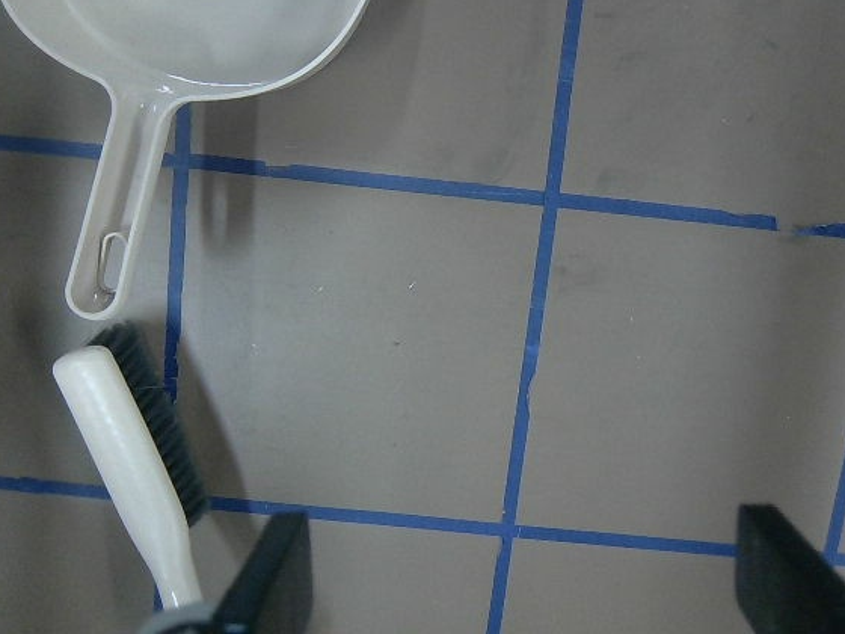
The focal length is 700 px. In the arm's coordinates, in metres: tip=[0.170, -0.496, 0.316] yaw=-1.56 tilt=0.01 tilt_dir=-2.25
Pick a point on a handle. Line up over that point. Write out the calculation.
Handle: pixel (109, 242)
Where the gripper would land: (484, 310)
Gap right in the picture ≈ -0.209 m
Gap up in the picture ≈ 0.055 m
Picture right, in the arm's axes = (cos(yaw), sin(yaw)) = (cos(-1.56), sin(-1.56)) = (0.011, -1.000)
Picture up, in the arm's axes = (-sin(yaw), cos(yaw)) = (1.000, 0.011)
Move = gap right × picture right + gap up × picture up = -0.209 × (0.011, -1.000) + 0.055 × (1.000, 0.011) = (0.053, 0.210) m
Target = tip + move = (0.170, -0.496) + (0.053, 0.210) = (0.223, -0.286) m
Distance to move = √(0.053² + 0.210²) = 0.217 m
Lined up before the move (within 0.02 m)? 0.217 ≥ 0.02, so no
